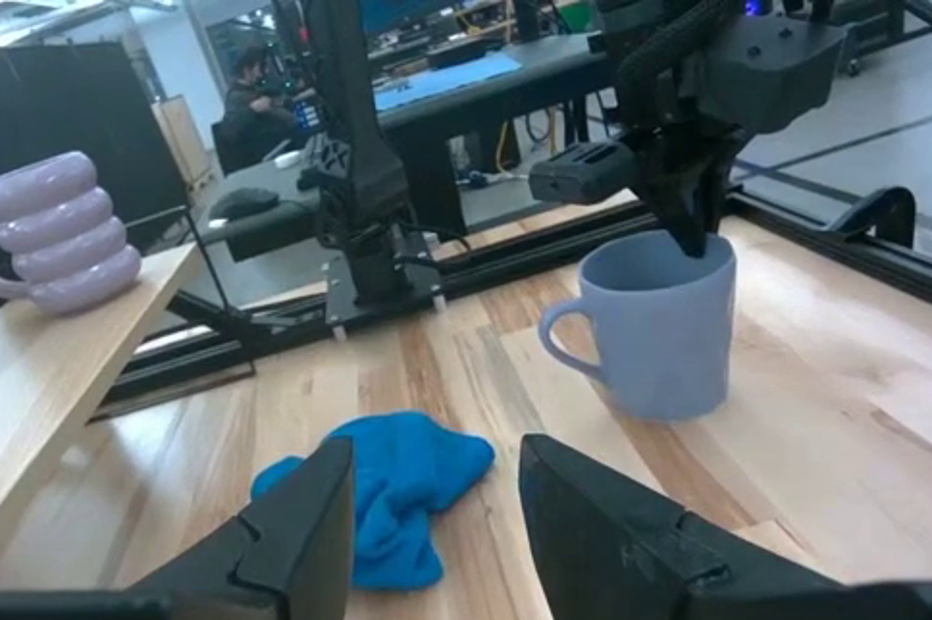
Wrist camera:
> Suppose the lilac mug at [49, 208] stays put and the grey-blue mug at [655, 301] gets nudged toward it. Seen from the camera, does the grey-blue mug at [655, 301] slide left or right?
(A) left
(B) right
(A)
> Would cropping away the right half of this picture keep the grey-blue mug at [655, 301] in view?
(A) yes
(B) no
(B)
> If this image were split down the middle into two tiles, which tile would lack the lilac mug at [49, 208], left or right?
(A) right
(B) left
(A)
